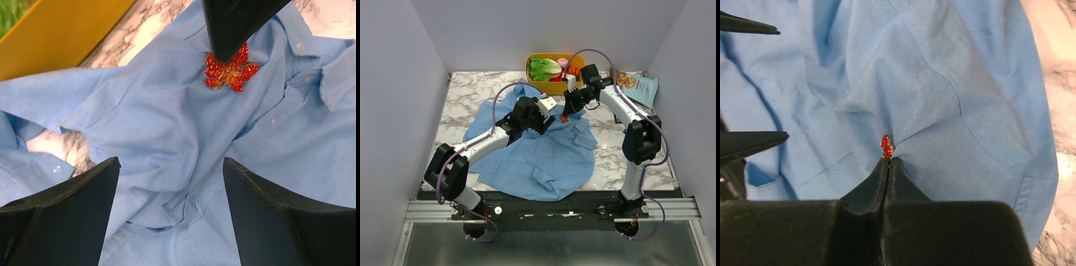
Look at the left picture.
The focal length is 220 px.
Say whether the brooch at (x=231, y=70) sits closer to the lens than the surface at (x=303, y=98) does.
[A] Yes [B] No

[A] Yes

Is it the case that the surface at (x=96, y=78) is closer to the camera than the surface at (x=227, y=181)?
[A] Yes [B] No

[B] No

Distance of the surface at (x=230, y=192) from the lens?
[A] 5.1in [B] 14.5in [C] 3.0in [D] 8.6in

[A] 5.1in

